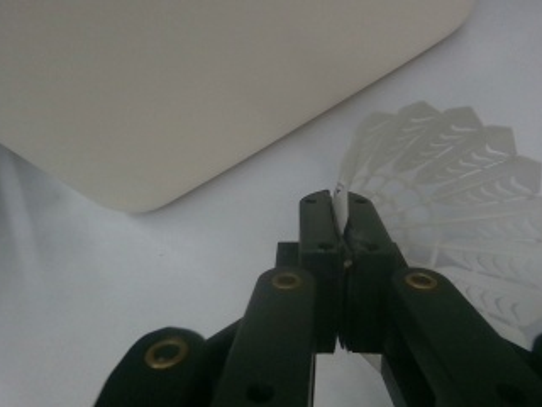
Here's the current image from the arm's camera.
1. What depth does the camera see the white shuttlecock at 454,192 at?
Roughly 6.2 inches.
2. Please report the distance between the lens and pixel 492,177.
Somewhere near 5.9 inches.
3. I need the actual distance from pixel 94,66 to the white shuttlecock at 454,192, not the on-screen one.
It comes to 5.7 inches.
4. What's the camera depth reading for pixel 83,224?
I'd estimate 8.3 inches.
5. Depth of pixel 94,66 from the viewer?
It's roughly 4.6 inches from the lens.
